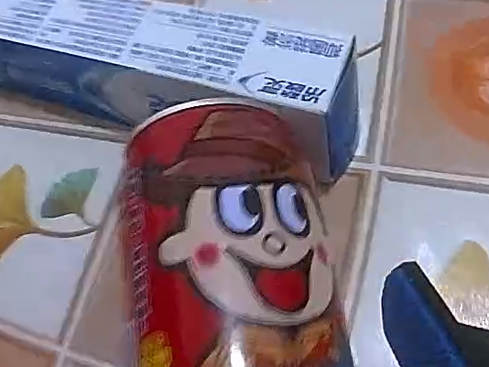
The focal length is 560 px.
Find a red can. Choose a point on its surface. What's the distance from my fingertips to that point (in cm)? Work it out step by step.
Where the fingertips would meet: pixel (183, 282), depth: about 12.9 cm
Red can: pixel (229, 265), depth: about 14.4 cm
Ahead = object depth - fingertip depth = 14.4 - 12.9 = 1.5 cm
Right of the fingertips: about 1.2 cm
Down from the fingertips: about 0.0 cm
Straight-line distance = sqrt(ahead^2 + right^2 + down^2) = sqrt(1.5^2 + 1.2^2 + 0.0^2) = 1.9 cm
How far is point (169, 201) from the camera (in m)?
0.159
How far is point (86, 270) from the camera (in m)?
0.228
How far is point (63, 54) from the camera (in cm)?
23.7
